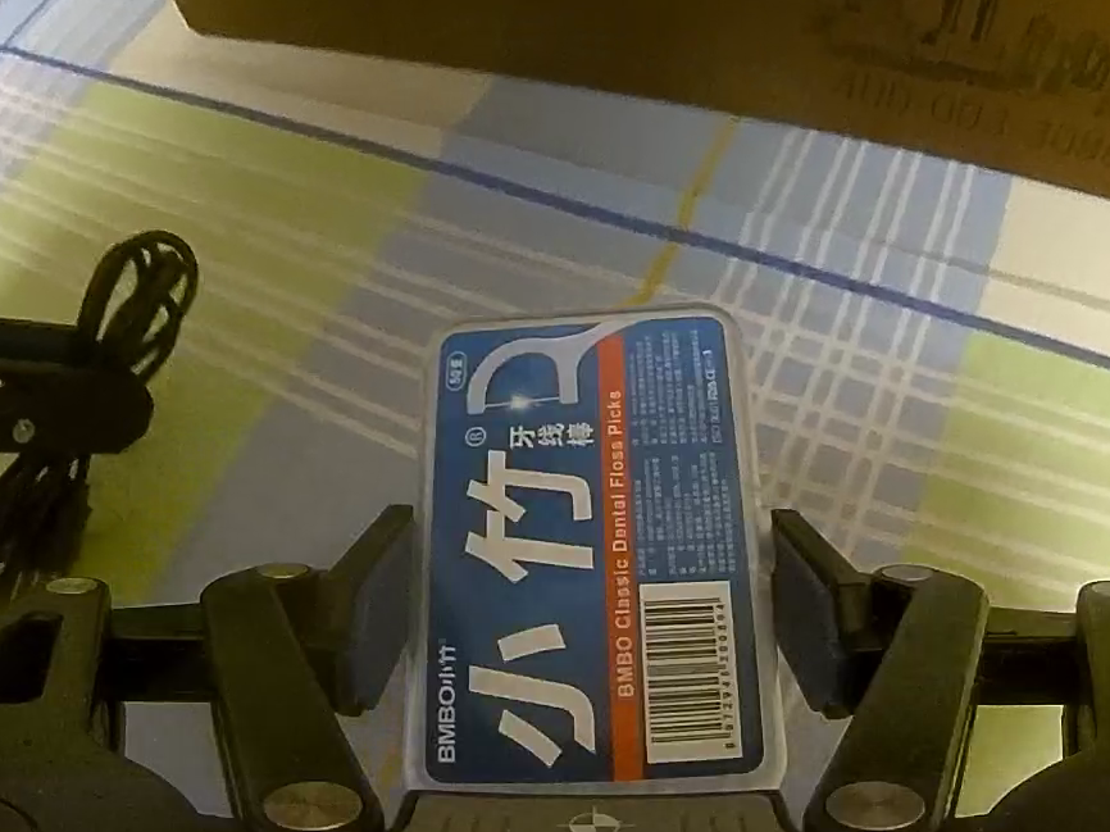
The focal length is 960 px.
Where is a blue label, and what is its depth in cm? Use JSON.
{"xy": [591, 648], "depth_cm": 11.6}
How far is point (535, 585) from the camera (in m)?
0.121
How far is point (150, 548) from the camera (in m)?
0.202
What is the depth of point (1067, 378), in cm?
19.9
